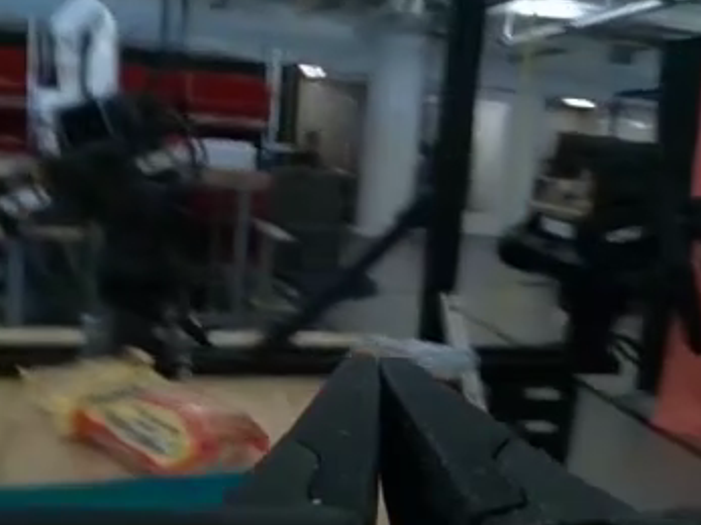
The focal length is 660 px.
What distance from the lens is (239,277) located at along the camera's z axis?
131.13 inches

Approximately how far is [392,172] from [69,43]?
2.51 m

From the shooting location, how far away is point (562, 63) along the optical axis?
4.69m

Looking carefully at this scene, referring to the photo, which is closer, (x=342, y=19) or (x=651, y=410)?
(x=651, y=410)

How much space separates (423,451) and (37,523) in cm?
5.0

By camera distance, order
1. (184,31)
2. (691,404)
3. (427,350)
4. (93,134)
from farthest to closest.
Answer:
(184,31) → (691,404) → (427,350) → (93,134)

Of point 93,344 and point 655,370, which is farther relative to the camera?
point 655,370

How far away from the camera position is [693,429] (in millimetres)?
3044

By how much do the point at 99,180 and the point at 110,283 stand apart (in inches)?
7.56

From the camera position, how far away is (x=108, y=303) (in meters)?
0.74

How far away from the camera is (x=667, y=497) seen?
2379 mm

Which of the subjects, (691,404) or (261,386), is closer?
(261,386)

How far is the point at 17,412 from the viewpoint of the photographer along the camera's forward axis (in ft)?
2.01

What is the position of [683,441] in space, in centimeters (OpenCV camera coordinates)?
(148.0, 79.6, 293.5)

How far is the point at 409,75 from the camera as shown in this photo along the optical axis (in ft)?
15.02

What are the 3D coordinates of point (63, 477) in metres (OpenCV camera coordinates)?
(-0.228, 0.171, 0.505)

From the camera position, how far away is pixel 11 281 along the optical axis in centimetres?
314.2

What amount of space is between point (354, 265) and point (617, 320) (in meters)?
0.40

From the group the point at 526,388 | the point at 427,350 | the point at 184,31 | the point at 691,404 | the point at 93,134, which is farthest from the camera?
the point at 184,31

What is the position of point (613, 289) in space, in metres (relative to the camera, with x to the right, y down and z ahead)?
(0.362, 0.038, 0.916)

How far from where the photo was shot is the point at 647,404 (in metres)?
3.27

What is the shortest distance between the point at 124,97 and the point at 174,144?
0.08 m
